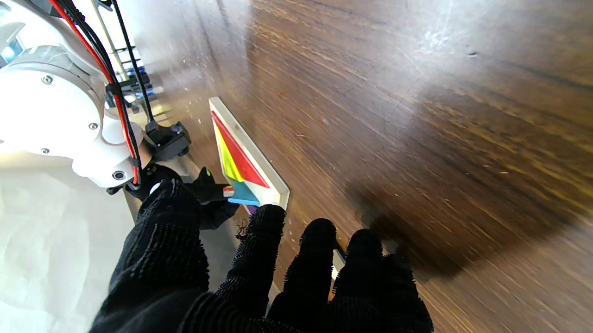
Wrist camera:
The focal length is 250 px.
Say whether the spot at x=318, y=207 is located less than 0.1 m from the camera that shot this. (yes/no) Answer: no
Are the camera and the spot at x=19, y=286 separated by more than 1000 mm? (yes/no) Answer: no
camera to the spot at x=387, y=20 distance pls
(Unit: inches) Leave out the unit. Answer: 4.0
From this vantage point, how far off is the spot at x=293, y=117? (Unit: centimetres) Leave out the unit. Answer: 19.2
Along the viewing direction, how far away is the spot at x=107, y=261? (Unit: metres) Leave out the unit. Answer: 0.585
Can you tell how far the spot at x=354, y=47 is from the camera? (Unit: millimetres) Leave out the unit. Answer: 121
